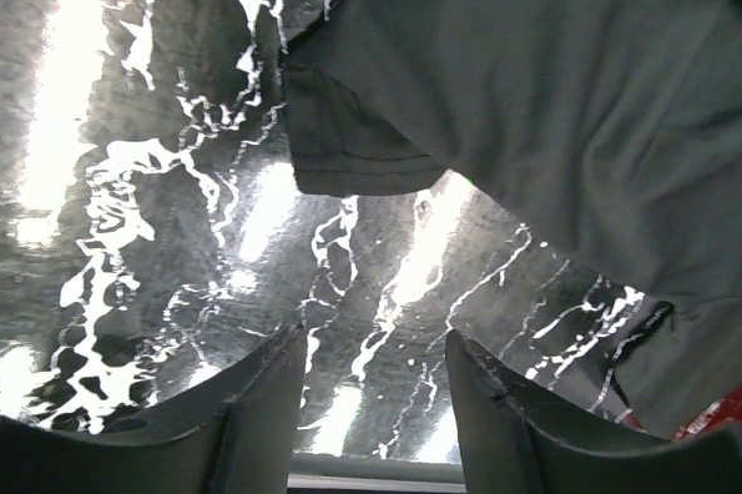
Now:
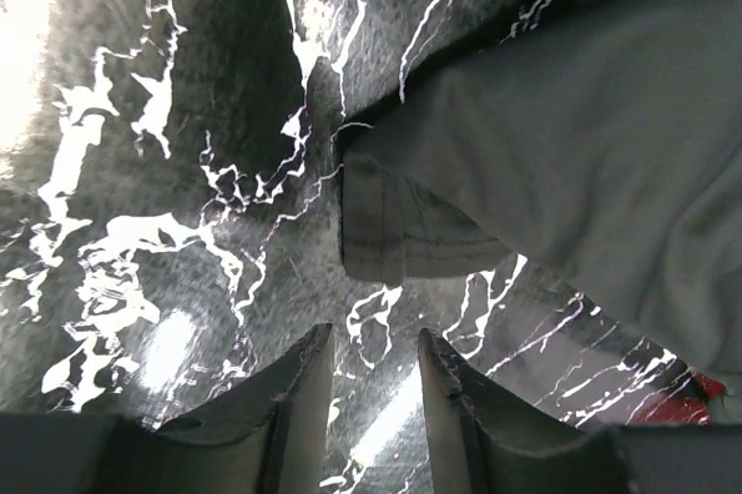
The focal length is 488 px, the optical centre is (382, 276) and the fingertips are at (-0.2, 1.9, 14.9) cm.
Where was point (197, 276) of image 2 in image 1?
[182, 197]
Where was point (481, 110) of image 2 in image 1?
[384, 24]
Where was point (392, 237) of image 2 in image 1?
[331, 151]
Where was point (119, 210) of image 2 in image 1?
[116, 135]
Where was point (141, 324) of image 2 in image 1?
[139, 242]
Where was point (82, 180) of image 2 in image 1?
[89, 109]
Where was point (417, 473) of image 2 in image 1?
[404, 420]
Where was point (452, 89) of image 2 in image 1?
[359, 7]
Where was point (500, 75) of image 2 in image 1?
out of view
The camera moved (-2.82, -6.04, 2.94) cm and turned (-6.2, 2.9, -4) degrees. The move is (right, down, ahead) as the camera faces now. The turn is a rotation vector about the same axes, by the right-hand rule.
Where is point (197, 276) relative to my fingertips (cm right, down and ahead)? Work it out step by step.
In image 1: (182, 197)
Lens distortion: small
Corrected for the turn = (182, 197) rotated by (6.2, -2.9, 4) degrees = (155, 124)
Shift in y = 124 - 276 = -152 px
Pixels from centre = 124 - 276 = -152 px
Depth = (focal length * move down - pixels from centre * move ahead) / shift = (488 * (-6.04) - (-152) * 2.94) / (-152) = (-2947.52 - (-446.88)) / (-152) = -2500.64 / (-152) = 16.5 cm
Right of the camera = (x - centre x) * depth / focal length = (197 - 382) * 16.5 / 488 = -6.3 cm
Down from the camera = (y - centre y) * depth / focal length = (276 - 276) * 16.5 / 488 = 0.0 cm
Offset = (right, down, depth) - fingertips = (-6.3, 0.0, 16.5) - (-0.2, 1.9, 14.9) = (-6.1, -1.9, 1.6) cm
Between the fingers? no
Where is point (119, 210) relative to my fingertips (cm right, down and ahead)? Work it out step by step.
In image 1: (116, 135)
Lens distortion: small
Corrected for the turn = (116, 135) rotated by (6.2, -2.9, 4) degrees = (84, 50)
Shift in y = 50 - 210 = -160 px
Pixels from centre = 50 - 276 = -226 px
Depth = (focal length * move down - pixels from centre * move ahead) / shift = (488 * (-6.04) - (-226) * 2.94) / (-160) = (-2947.52 - (-664.44)) / (-160) = -2283.08 / (-160) = 14.3 cm
Right of the camera = (x - centre x) * depth / focal length = (119 - 382) * 14.3 / 488 = -7.7 cm
Down from the camera = (y - centre y) * depth / focal length = (210 - 276) * 14.3 / 488 = -1.9 cm
Offset = (right, down, depth) - fingertips = (-7.7, -1.9, 14.3) - (-0.2, 1.9, 14.9) = (-7.5, -3.8, -0.6) cm
Between the fingers? no
